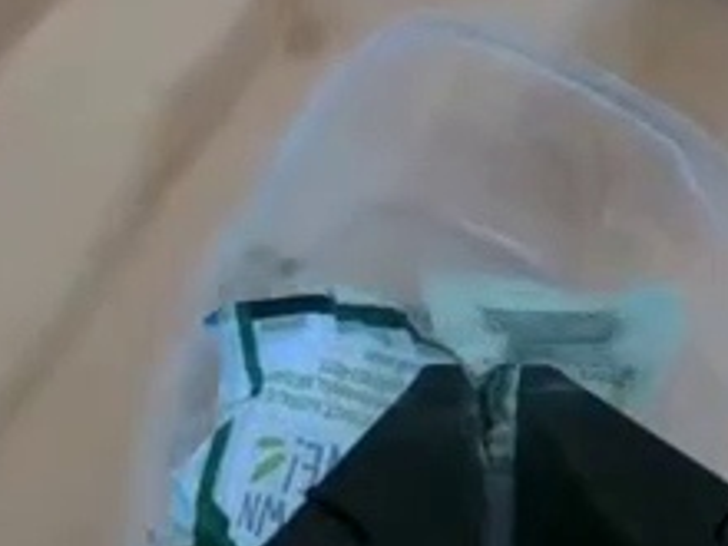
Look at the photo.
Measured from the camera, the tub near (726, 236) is 0.284 meters away.
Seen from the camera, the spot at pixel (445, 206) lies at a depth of 0.254 meters.
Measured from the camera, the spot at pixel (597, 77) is 0.306 meters away.
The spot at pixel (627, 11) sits 0.333 meters from the camera.
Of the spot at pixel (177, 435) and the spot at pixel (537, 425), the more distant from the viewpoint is the spot at pixel (177, 435).
